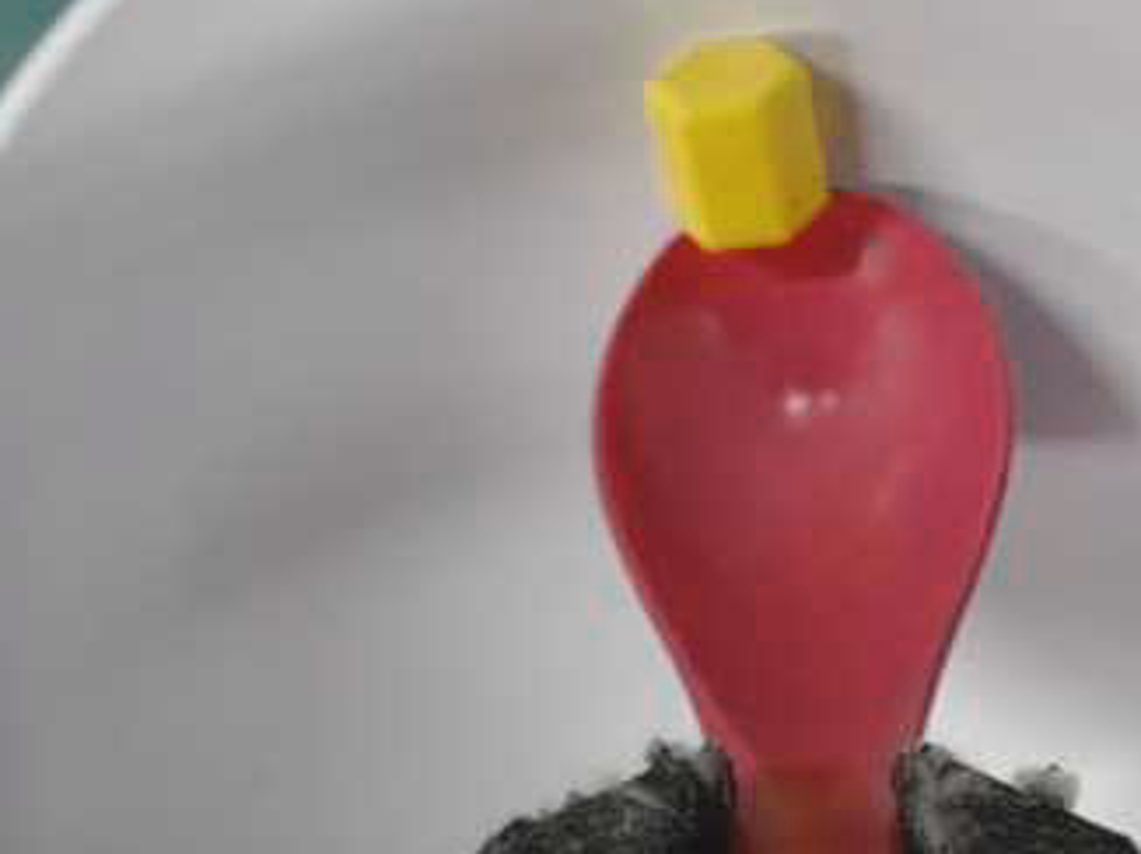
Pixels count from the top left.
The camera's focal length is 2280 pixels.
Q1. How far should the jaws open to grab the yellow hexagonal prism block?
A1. 0.5 inches

